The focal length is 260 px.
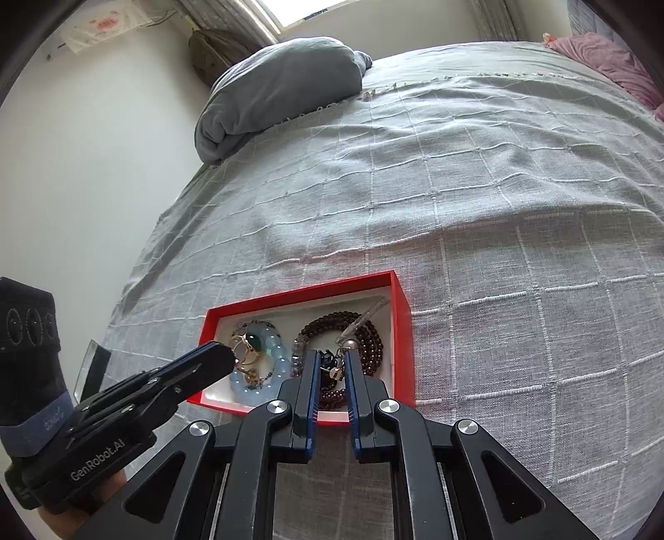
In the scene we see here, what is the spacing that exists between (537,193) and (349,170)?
0.243 meters

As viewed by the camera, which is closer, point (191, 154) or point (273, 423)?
point (273, 423)

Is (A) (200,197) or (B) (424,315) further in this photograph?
(A) (200,197)

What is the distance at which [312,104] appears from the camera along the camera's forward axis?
0.558 metres

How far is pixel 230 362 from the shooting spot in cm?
13.2

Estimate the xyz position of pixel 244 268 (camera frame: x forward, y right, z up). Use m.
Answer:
(0.332, -0.121, 0.033)

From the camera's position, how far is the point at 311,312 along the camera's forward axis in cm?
18.6

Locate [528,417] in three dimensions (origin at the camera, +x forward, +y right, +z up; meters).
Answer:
(0.115, 0.125, -0.080)

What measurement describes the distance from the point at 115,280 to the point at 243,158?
3.279ft

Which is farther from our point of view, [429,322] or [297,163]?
[297,163]

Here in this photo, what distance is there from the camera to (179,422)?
0.811 ft

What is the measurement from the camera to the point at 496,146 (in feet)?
0.755

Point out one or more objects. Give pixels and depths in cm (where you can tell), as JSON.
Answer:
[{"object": "pale blue bead bracelet", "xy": [248, 386]}, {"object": "dark red bead bracelet", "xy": [371, 337]}, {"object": "folded grey blanket", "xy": [282, 83], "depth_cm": 50.9}, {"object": "red box", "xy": [299, 293], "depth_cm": 18.5}]

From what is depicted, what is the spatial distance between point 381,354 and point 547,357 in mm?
119

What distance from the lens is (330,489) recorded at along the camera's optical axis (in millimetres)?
148

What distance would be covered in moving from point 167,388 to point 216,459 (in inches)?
2.07

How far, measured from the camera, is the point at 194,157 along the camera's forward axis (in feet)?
4.692

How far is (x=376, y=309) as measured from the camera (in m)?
0.161
